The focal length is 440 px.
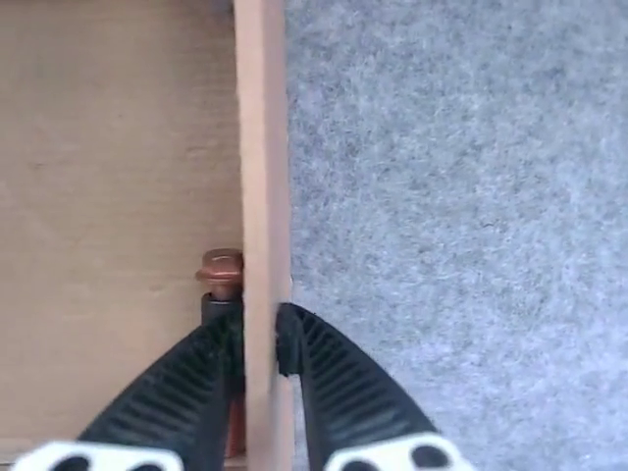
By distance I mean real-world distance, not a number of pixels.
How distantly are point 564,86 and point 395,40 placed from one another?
6.0 cm

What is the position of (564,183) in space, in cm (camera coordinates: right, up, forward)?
(9.0, 1.6, 15.7)

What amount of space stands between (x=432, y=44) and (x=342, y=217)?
0.220 feet

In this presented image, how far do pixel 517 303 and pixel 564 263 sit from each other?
0.071 feet

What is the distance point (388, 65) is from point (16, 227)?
14.4 centimetres

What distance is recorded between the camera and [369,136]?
0.520ft

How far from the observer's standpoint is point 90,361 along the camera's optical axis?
158 mm

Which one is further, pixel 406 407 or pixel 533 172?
pixel 533 172

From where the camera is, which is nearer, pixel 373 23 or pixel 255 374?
pixel 255 374

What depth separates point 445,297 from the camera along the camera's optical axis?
163mm

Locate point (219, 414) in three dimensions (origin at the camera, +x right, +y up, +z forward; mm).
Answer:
(-19, -40, 95)

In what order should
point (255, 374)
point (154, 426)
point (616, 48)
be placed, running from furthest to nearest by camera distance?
point (616, 48), point (255, 374), point (154, 426)

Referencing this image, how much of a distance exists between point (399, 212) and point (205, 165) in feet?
0.230

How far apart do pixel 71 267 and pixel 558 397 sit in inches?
7.16

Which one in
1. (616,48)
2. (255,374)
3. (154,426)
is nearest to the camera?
(154,426)

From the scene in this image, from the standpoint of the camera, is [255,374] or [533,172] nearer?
[255,374]

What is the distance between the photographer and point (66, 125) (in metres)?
0.151

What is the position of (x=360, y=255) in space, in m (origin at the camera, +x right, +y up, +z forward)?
(0.020, -0.010, 0.163)

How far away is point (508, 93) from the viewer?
155 mm

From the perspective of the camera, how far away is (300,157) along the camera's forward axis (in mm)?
161

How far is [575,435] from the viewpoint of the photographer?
0.545 ft

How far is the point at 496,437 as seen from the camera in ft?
0.551

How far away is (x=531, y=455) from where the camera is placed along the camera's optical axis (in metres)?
0.168
